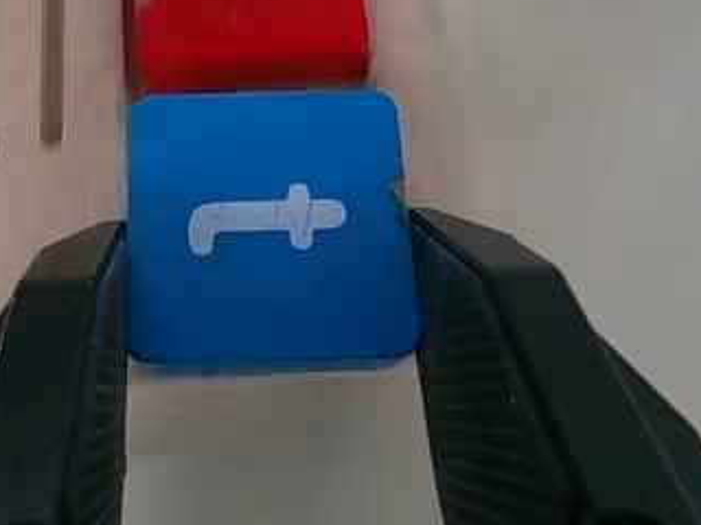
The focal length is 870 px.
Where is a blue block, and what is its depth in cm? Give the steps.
Pixel: (268, 213)
Edges: (128, 234), (409, 226)
Span in the image = √((409 - 128)² + (234 - 226)²) = 281 px
True span ≈ 3.1 cm
Depth = focal length × true span / span in the image = 870 × 3.1 / 281 = 9.6 cm
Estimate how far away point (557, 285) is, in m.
0.07
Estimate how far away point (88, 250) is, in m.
0.09
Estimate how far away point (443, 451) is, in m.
0.09
